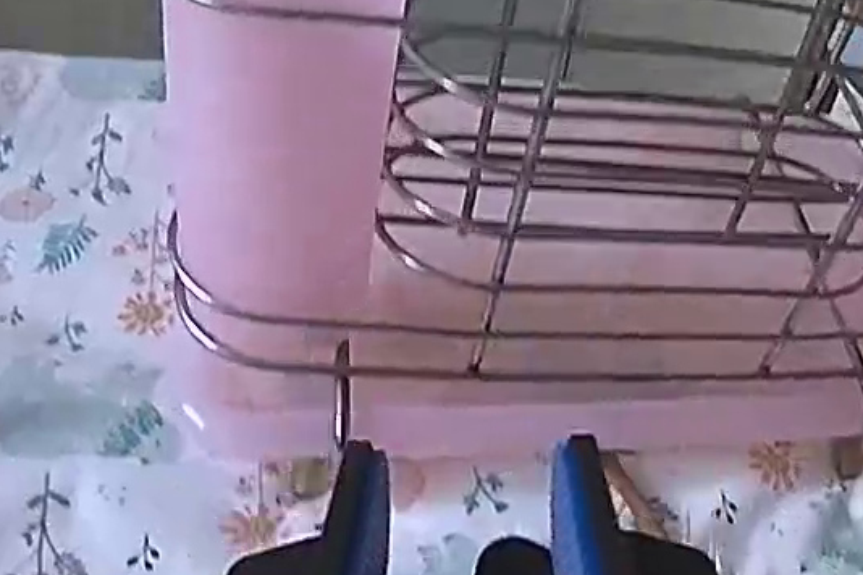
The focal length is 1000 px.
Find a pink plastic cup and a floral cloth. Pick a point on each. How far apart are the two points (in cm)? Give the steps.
Pink plastic cup: at (282, 102), depth ≈ 20.9 cm
Floral cloth: at (12, 509), depth ≈ 26.5 cm
Offset in the image plane ≈ 14.8 cm
Depth offset = 26.5 - 20.9 = 5.6 cm
Straight-line distance = √(offset in the image plane² + depth offset²) = √(14.8² + 5.6²) = 15.8 cm
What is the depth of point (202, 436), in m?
0.274
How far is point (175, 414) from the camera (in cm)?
30.4
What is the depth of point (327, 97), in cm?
21.0
